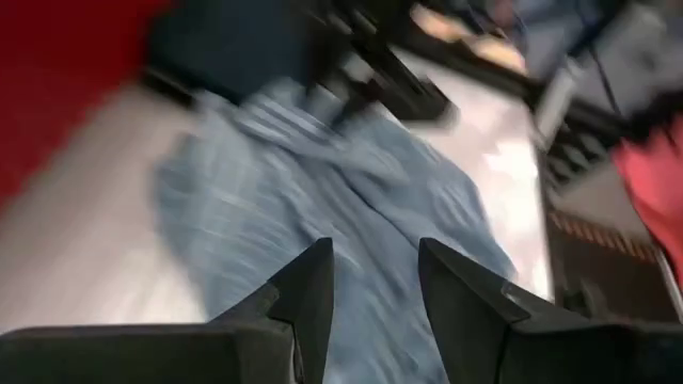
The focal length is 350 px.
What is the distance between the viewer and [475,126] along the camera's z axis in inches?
23.70

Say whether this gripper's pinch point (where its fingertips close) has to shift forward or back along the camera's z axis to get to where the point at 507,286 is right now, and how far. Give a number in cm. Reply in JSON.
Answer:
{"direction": "back", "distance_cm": 3.7}

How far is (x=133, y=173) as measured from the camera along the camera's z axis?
1.257ft

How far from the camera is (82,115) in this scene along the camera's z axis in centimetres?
38.6

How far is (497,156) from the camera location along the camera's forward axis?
0.577 metres

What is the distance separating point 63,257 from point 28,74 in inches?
6.52

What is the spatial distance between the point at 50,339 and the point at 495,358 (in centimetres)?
6.5

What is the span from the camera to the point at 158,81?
0.457 m

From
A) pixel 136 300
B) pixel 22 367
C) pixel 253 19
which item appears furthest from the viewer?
pixel 253 19

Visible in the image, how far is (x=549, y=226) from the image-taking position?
0.524m

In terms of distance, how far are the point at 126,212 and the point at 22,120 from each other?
0.117 meters

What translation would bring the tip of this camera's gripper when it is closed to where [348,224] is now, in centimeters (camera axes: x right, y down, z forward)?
(-0.6, 1.5, 29.2)

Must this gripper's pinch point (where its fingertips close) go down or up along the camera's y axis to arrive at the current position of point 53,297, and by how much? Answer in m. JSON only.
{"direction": "down", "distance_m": 0.071}

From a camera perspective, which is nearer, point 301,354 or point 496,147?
point 301,354

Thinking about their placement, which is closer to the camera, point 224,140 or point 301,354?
point 301,354

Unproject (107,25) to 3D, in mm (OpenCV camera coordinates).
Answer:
(-255, -183, 368)

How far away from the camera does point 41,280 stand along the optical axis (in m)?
0.307

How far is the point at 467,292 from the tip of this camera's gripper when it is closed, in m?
0.041

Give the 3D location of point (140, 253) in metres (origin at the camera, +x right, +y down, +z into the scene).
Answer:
(-0.204, 0.058, 0.343)

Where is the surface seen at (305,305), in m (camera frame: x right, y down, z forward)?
(-0.007, 0.021, 0.065)

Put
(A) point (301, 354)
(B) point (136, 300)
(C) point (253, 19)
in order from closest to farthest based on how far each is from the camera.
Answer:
(A) point (301, 354)
(B) point (136, 300)
(C) point (253, 19)

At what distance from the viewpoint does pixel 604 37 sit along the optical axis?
1.965ft

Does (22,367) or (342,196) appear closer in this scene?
(22,367)

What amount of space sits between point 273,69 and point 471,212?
32.2cm

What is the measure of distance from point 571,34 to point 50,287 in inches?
32.97

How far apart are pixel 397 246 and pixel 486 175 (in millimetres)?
235

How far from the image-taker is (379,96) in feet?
0.855
